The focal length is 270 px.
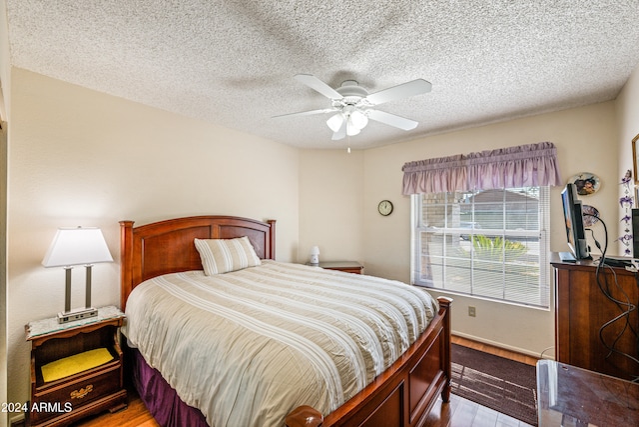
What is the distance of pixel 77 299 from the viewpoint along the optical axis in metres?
2.23

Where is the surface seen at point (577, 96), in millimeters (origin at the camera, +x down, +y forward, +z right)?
(-1051, 2467, 2322)

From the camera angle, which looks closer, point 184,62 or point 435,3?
point 435,3

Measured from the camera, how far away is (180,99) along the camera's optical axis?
2.57 meters

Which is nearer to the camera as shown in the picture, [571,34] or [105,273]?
[571,34]

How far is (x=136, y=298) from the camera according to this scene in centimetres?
218

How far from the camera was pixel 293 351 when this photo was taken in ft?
3.79

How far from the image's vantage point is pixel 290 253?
418 cm

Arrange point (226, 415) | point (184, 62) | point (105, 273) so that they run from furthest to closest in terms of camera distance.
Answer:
point (105, 273) → point (184, 62) → point (226, 415)

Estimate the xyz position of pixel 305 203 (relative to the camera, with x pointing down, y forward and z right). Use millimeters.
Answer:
(-157, 4316, -228)

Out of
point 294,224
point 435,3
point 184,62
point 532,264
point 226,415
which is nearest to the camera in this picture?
point 226,415

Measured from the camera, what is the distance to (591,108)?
262cm

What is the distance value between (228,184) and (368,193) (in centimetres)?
213

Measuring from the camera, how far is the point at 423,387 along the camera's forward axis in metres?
1.80

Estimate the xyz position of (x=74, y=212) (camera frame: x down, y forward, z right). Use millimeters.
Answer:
(-8, 2229, -1992)

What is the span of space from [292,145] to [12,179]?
2.92 metres

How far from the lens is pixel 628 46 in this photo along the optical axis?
174 centimetres

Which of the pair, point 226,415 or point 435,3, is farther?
point 435,3

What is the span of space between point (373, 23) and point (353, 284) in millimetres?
1814

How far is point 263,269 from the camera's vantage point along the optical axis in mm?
2873

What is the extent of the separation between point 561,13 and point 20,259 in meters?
3.77

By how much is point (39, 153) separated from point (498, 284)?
453 cm

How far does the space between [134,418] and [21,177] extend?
1.92 m
